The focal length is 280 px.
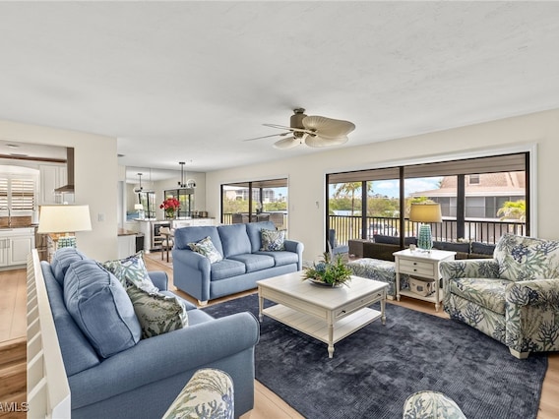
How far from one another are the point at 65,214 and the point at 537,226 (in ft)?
17.5

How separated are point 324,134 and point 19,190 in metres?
5.94

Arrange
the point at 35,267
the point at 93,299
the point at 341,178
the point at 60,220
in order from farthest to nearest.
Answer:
the point at 341,178
the point at 60,220
the point at 35,267
the point at 93,299

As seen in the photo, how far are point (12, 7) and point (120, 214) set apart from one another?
24.0ft

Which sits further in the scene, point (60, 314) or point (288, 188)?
point (288, 188)

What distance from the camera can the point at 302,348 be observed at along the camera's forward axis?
2.53m

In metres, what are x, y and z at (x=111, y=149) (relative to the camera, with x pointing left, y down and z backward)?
(2.58, -0.93, -4.25)

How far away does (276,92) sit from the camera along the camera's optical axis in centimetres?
264

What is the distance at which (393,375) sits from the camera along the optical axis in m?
2.13

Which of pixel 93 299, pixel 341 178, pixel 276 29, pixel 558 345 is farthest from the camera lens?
pixel 341 178

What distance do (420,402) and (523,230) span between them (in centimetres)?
445

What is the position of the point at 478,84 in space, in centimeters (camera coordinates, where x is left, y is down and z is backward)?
(-177, -111, -251)

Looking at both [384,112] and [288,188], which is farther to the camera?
[288,188]

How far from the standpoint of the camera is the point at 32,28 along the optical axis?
164 centimetres

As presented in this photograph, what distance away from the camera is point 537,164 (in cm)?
328

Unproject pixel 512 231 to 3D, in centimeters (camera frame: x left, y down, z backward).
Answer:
(-342, 32, -416)

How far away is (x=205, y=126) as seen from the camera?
12.4 ft

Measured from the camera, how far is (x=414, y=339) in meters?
2.68

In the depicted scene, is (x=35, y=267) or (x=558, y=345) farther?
(x=558, y=345)

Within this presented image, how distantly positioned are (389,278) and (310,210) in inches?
90.4

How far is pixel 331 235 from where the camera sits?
213 inches

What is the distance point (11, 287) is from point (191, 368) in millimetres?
3493

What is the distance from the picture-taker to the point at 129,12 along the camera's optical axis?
1521mm
